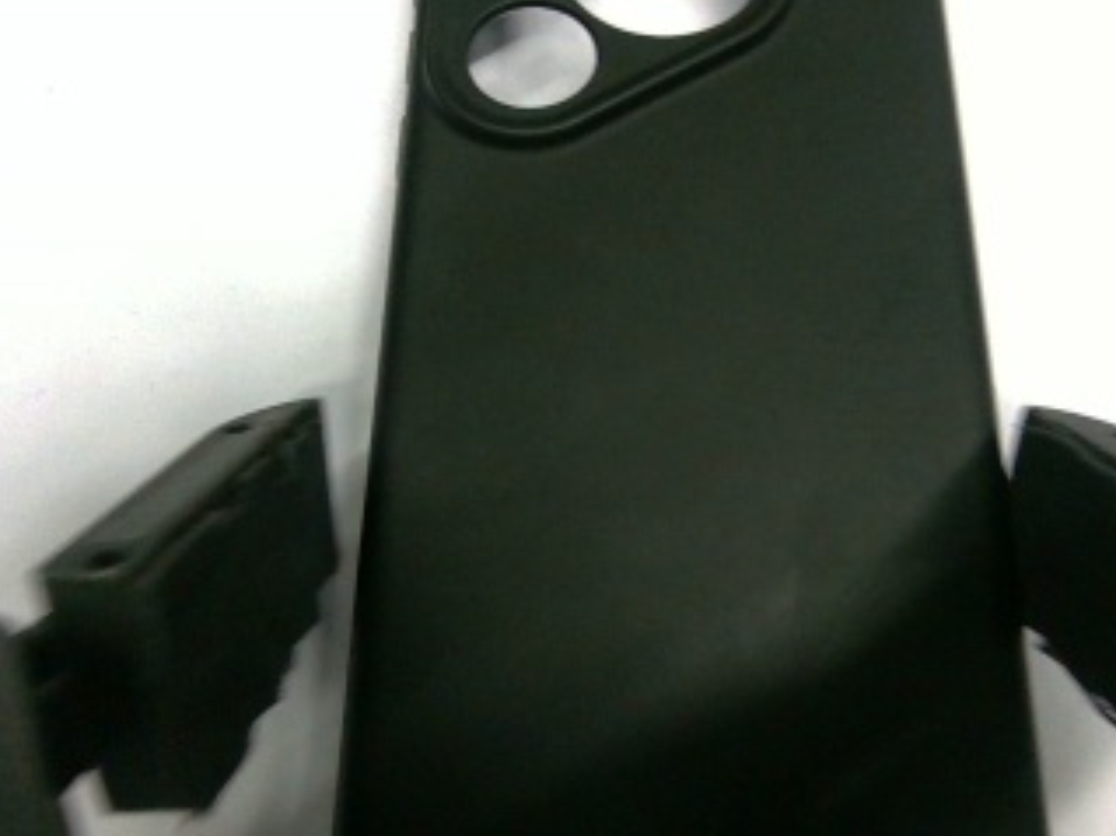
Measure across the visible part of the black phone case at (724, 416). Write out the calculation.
Real span ≈ 7.2 cm
Edge pixels: (379, 416), (991, 416)
Apparent span = 991 - 379 = 612 px
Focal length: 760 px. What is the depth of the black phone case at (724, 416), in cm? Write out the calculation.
Distance from the camera = focal length · real span / apparent span = 760 · 7.2 / 612 = 8.9 cm
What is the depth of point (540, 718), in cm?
8.2
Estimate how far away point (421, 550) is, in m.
0.087
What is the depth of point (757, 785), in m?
0.079
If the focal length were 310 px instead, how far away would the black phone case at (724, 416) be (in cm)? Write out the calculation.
Distance from the camera = focal length · real span / apparent span = 310 · 7.2 / 612 = 3.6 cm
